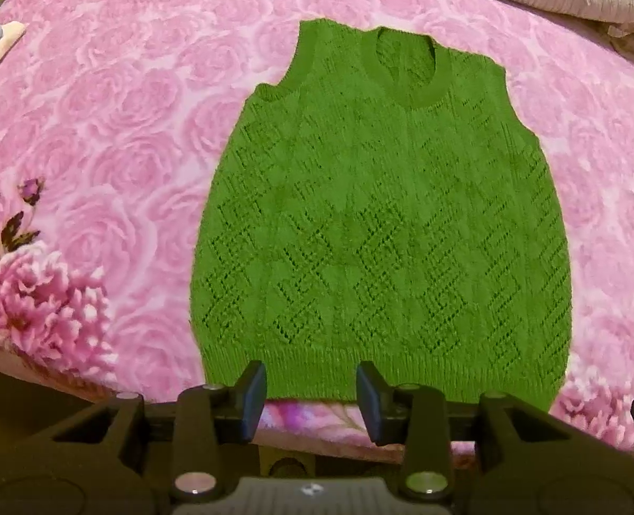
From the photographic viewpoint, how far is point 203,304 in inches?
14.13

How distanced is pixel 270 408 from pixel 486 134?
42.4 cm

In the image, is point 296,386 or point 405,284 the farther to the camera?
point 405,284

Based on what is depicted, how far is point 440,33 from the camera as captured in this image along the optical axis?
58.4 cm

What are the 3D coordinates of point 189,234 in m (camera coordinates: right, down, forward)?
(-0.135, -0.025, 0.403)

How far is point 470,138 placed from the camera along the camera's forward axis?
46.7cm

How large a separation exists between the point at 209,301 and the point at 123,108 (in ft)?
1.07

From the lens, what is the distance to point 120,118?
18.60 inches

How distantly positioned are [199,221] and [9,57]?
62.3 centimetres

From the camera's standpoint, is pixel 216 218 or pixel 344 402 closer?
pixel 344 402

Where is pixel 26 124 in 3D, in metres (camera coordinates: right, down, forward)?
(-0.444, -0.211, 0.463)

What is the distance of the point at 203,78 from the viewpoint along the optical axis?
0.51m

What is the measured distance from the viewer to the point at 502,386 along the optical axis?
0.34m

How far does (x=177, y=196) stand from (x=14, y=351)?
10.40 inches

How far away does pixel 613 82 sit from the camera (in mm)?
590

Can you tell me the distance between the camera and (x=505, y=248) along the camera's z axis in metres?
0.40
